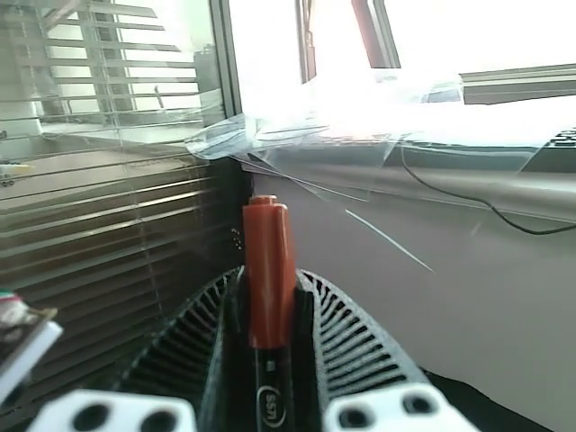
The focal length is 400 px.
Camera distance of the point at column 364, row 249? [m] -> about 0.539 m
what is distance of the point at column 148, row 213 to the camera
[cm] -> about 62.1 cm
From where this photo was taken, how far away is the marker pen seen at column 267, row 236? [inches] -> about 4.9 in
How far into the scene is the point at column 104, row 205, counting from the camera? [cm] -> about 57.7 cm
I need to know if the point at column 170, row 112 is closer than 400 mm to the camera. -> no
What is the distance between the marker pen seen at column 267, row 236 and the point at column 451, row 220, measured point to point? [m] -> about 0.344 m
